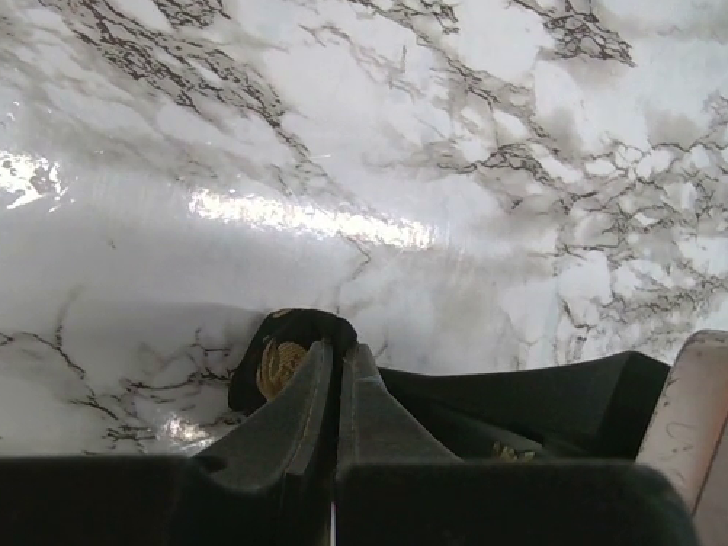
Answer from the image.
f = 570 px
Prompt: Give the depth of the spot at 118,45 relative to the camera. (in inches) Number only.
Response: 6.7

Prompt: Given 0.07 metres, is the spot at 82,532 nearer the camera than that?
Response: Yes

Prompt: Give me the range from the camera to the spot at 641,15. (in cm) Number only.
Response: 30.2

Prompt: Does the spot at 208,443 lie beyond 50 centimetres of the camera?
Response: No

